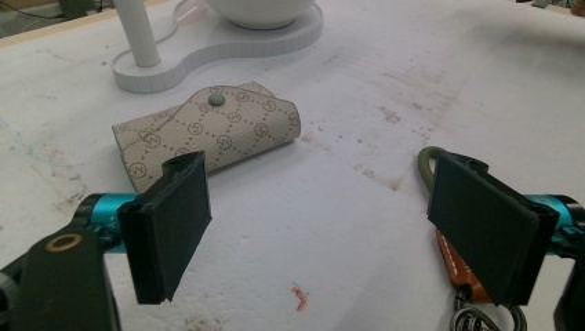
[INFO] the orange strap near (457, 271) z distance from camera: 14.3 cm
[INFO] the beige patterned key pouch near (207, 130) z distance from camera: 17.5 cm
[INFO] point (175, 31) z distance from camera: 29.8 cm
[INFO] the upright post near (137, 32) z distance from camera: 23.0 cm
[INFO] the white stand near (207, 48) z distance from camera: 27.7 cm
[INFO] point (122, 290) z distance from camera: 13.4 cm
